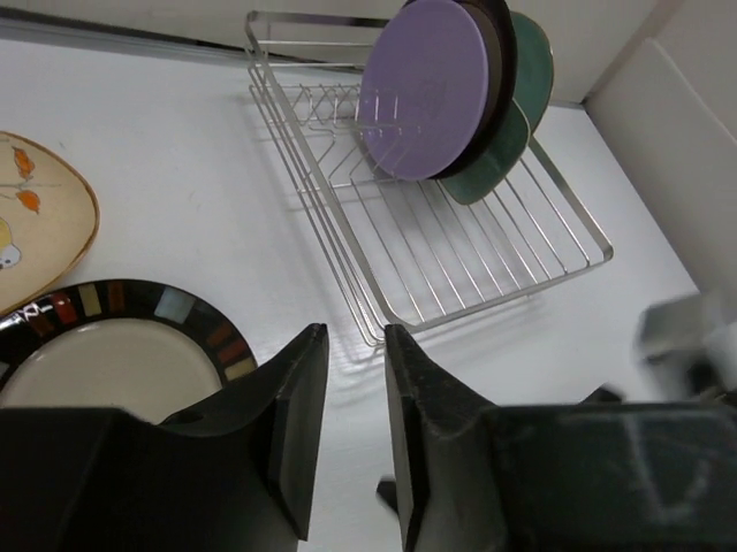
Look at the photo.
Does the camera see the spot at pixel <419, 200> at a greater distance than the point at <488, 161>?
yes
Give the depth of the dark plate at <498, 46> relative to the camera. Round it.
18 in
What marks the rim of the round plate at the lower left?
Its dark rim has coloured rectangular blocks along it.
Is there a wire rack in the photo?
Yes, there is.
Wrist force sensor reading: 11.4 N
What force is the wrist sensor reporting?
The wrist force sensor reads 11.4 N.
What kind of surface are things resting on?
A plain white surface.
